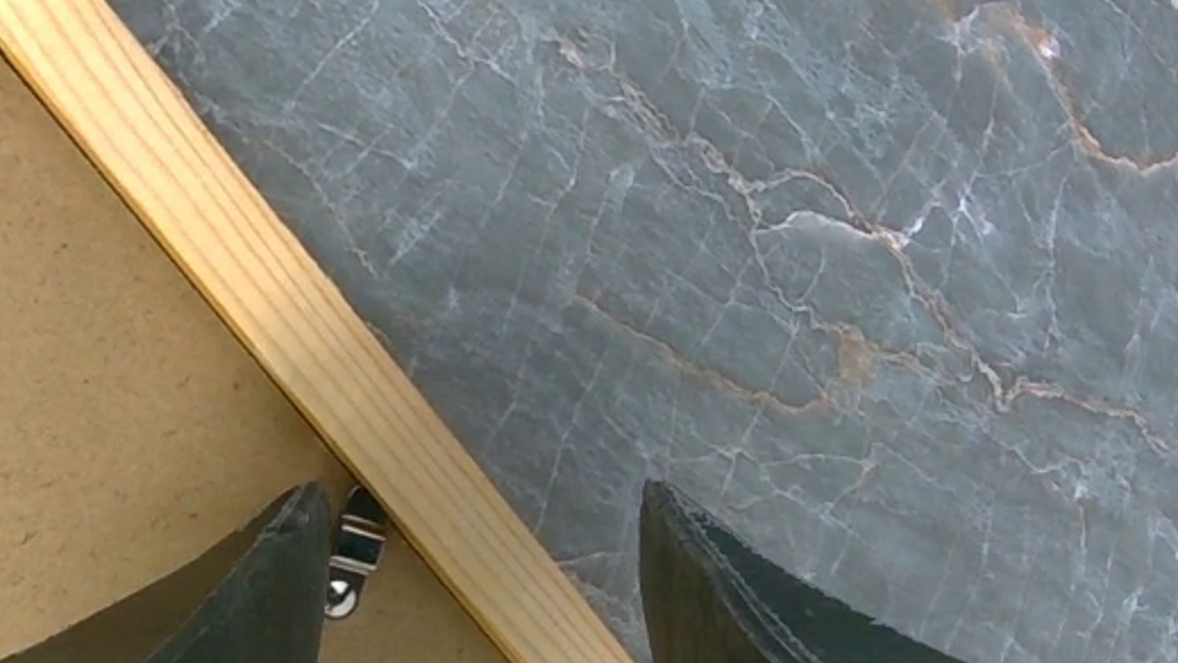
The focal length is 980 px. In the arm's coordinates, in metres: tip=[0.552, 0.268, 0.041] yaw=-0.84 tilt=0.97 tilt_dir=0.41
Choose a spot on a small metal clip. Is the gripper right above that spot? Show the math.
Small metal clip: at (364, 521)
Going straight down, the gripper lands at: (456, 496)
Gap right in the picture ≈ -0.013 m
Gap up in the picture ≈ -0.004 m
Picture right, in the arm's axes = (cos(yaw), sin(yaw)) = (cos(-0.84), sin(-0.84)) = (0.667, -0.745)
Picture up, in the arm's axes = (-sin(yaw), cos(yaw)) = (0.745, 0.667)
Move = gap right × picture right + gap up × picture up = -0.013 × (0.667, -0.745) + (-0.004) × (0.745, 0.667) = (-0.012, 0.007) m
Goal = tip + move = (0.552, 0.268) + (-0.012, 0.007) = (0.540, 0.275) m
Length of the move = √((-0.012)² + 0.007²) = 0.014 m
Lined up (within 0.02 m)? 0.014 < 0.02, so yes
